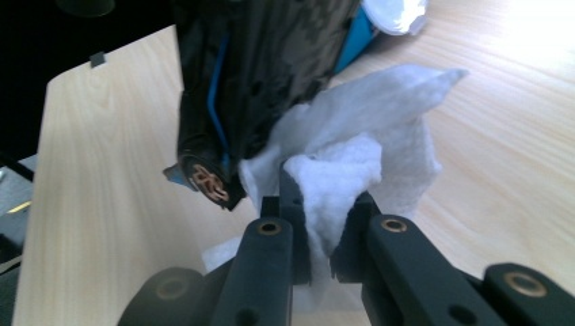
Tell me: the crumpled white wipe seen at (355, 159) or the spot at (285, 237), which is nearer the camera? The spot at (285, 237), it seems.
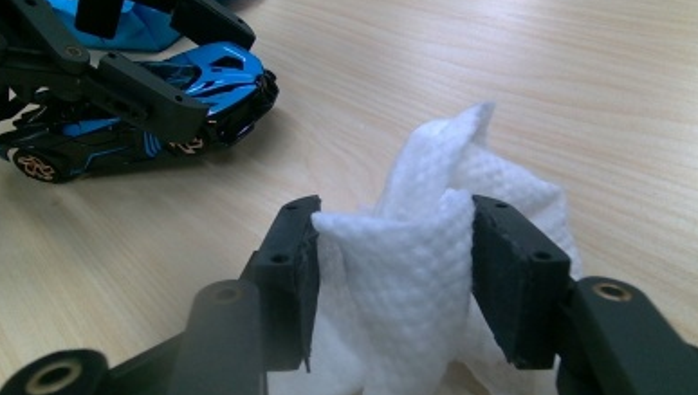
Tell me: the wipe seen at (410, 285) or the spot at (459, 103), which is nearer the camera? The wipe seen at (410, 285), it seems.
